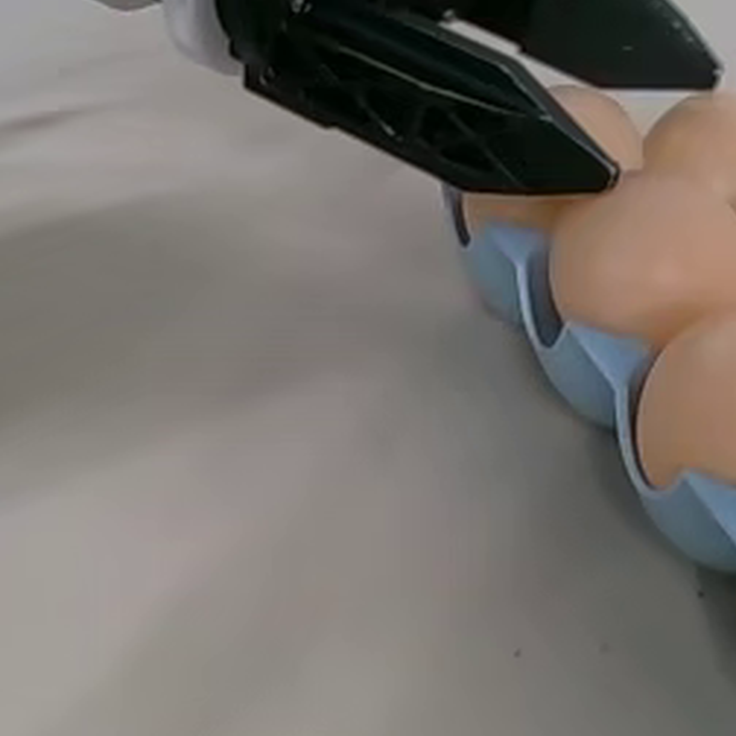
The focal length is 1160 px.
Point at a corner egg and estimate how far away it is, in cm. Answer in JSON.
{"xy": [652, 255], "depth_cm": 23.5}
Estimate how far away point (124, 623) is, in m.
0.22
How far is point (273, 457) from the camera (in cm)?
25.7
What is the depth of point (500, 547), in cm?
24.1
